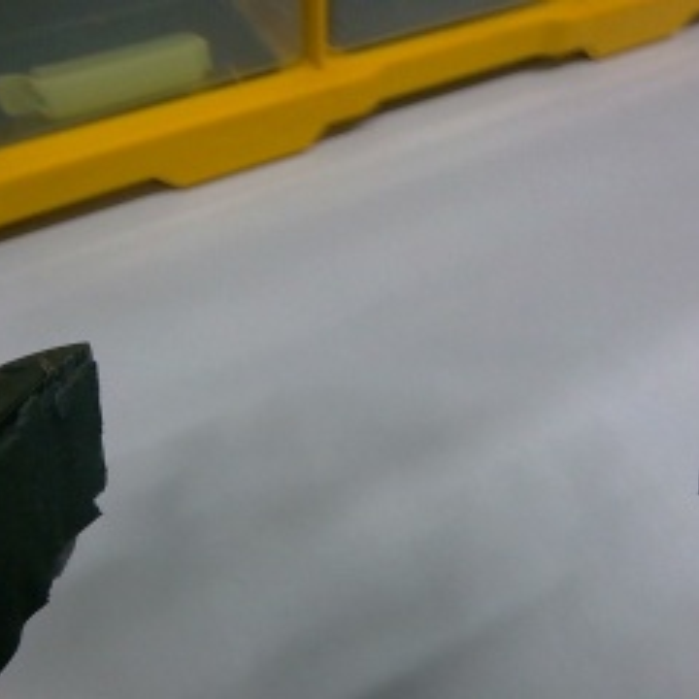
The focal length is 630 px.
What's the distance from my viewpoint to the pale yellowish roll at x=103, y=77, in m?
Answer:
Roughly 0.188 m
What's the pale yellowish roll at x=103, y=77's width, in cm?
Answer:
Roughly 1.6 cm
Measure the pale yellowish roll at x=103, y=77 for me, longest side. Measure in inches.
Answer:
Roughly 2.5 in
